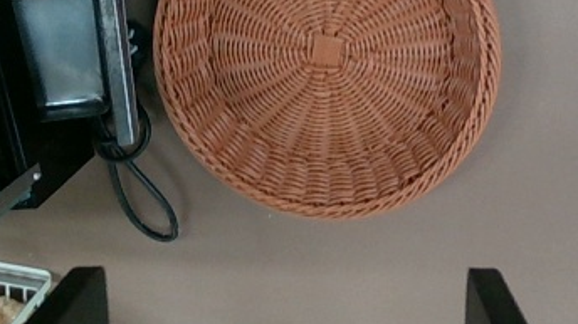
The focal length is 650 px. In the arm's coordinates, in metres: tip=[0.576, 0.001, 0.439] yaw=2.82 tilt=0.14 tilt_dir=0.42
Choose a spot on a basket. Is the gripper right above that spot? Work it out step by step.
Basket: at (325, 47)
Where the gripper would land: (372, 10)
Offset right in the image ≈ -0.042 m
Offset up in the image ≈ -0.034 m
Image right, in the arm's axes = (cos(yaw), sin(yaw)) = (cos(2.82), sin(2.82)) = (-0.949, 0.316)
Image up, in the arm's axes = (-sin(yaw), cos(yaw)) = (-0.316, -0.949)
Move = offset right × image right + offset up × image up = -0.042 × (-0.949, 0.316) + (-0.034) × (-0.316, -0.949) = (0.051, 0.019) m
Goal = tip + move = (0.576, 0.001) + (0.051, 0.019) = (0.627, 0.020) m
Length of the move = √(0.051² + 0.019²) = 0.054 m
Lined up (within 0.02 m)? 0.054 ≥ 0.02, so no
